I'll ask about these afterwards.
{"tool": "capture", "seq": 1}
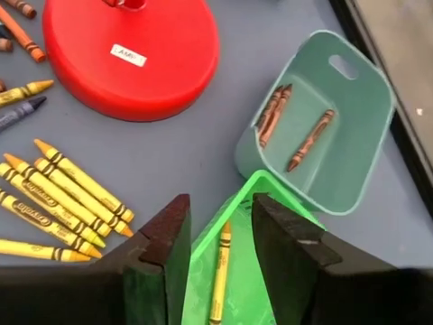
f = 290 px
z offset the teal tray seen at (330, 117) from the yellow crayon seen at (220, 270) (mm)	84
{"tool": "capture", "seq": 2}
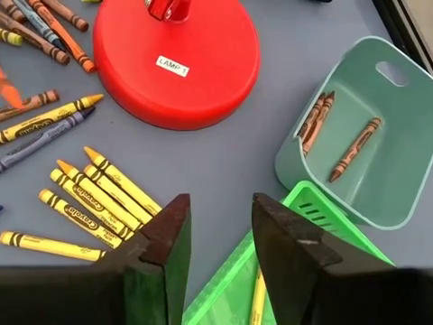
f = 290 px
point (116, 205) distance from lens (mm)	217
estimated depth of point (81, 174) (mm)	214
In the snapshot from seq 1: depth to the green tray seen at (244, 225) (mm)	260
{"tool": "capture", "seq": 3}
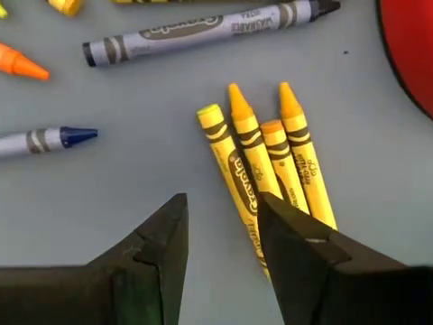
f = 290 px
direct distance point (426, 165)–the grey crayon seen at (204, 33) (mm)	114
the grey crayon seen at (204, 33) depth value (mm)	100
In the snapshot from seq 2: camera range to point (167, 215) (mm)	85
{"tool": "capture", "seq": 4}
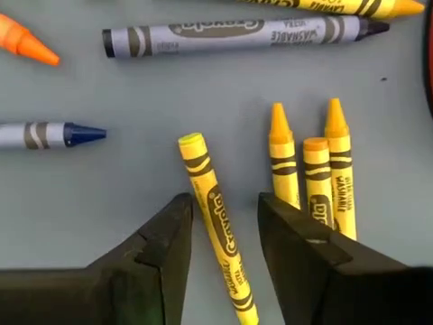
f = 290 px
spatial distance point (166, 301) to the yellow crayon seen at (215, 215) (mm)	39
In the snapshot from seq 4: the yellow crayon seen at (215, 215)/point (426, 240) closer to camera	yellow crayon seen at (215, 215)
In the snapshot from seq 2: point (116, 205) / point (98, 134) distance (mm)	61
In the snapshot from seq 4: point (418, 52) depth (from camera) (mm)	109
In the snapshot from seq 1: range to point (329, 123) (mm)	322
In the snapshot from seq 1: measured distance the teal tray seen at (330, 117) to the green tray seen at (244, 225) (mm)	151
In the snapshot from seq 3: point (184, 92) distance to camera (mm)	108
